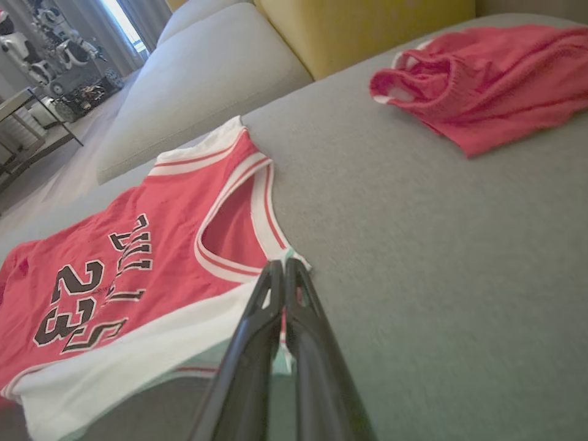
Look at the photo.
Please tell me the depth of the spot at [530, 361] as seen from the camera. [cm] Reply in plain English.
In camera coordinates, the spot at [530, 361] has a depth of 15.6 cm.

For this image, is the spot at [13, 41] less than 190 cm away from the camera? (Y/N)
N.

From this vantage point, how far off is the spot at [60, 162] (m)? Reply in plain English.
From the viewpoint of this photo, the spot at [60, 162] is 2.101 m away.

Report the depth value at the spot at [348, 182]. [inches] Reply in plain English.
From the lens, the spot at [348, 182] is about 10.9 in away.

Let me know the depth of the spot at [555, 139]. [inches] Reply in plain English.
The spot at [555, 139] appears at a camera distance of 9.2 in.

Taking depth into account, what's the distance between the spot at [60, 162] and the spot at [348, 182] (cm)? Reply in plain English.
As the crow flies, the spot at [60, 162] to the spot at [348, 182] is 253.8 cm.

